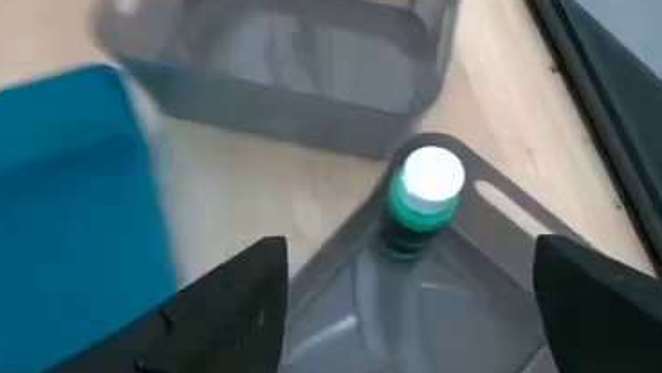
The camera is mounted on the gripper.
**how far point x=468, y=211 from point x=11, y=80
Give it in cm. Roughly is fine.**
The distance is about 31 cm.

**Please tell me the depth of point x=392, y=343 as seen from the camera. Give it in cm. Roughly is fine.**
The depth is 34 cm.

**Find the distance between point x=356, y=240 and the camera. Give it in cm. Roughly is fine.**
34 cm or so.

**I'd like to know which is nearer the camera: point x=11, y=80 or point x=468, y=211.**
Going with point x=468, y=211.

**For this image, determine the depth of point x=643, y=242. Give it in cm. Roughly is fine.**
Somewhere near 36 cm.

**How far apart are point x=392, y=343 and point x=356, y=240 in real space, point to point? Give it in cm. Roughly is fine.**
Straight line: 6 cm.

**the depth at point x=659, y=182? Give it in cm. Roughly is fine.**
Its depth is about 36 cm.

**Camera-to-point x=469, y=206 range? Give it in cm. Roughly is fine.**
It's roughly 32 cm from the lens.

